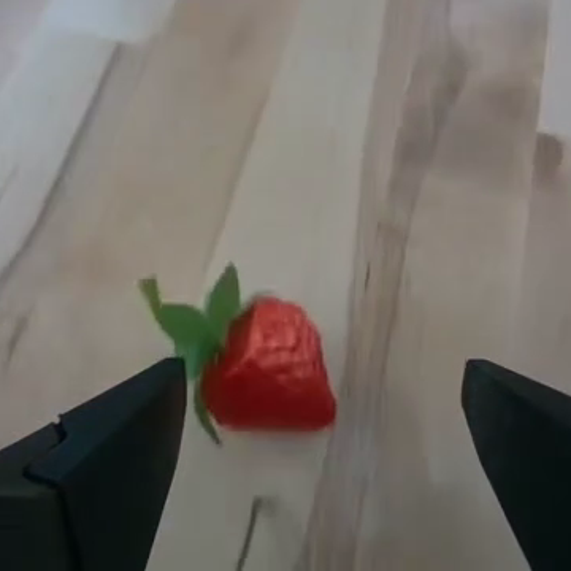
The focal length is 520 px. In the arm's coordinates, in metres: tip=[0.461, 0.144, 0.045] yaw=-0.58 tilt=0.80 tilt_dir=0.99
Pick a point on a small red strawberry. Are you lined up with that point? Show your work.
Small red strawberry: pixel (268, 368)
Spot straight below the gripper: (324, 392)
Offset right in the image ≈ -0.012 m
Offset up in the image ≈ 0.003 m
Image right, in the arm's axes = (cos(yaw), sin(yaw)) = (cos(-0.58), sin(-0.58)) = (0.836, -0.548)
Image up, in the arm's axes = (-sin(yaw), cos(yaw)) = (0.548, 0.836)
Move = offset right * image right + offset up * image up = -0.012 * (0.836, -0.548) + 0.003 * (0.548, 0.836) = (-0.008, 0.009) m
New position = tip + move = (0.461, 0.144) + (-0.008, 0.009) = (0.453, 0.153) m
Length of the move = sqrt((-0.008)^2 + 0.009^2) = 0.012 m
Lined up (within 0.02 m)? 0.012 < 0.02, so yes
